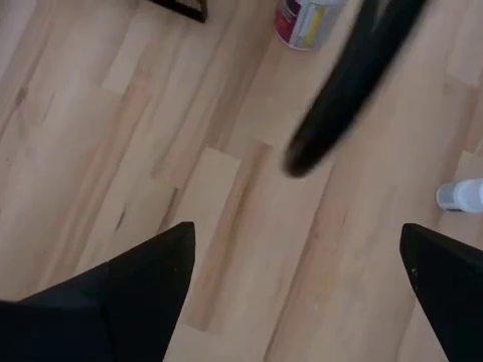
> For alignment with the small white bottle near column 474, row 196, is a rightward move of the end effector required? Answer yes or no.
yes
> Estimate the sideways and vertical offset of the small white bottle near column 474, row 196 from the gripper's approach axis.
182 millimeters right, 62 millimeters down
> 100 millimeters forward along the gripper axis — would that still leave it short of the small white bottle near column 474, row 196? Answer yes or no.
yes
